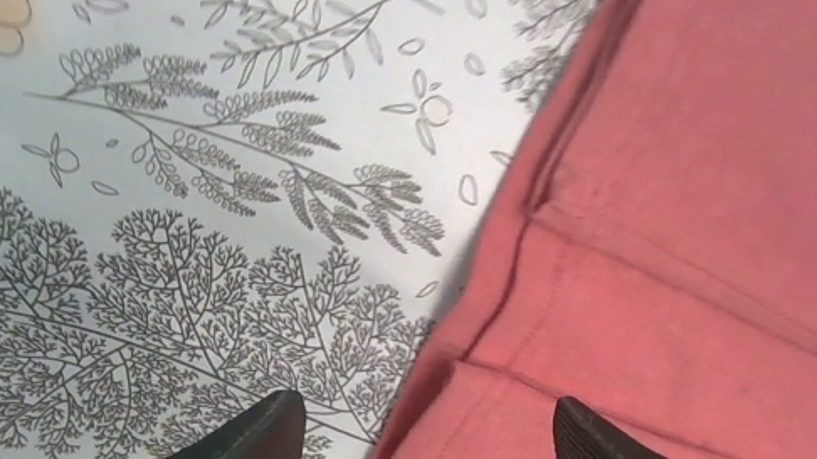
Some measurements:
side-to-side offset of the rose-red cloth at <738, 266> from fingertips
Right: 104 millimeters.
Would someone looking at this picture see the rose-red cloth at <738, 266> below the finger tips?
No.
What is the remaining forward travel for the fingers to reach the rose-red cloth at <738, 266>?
Approx. 74 millimeters.
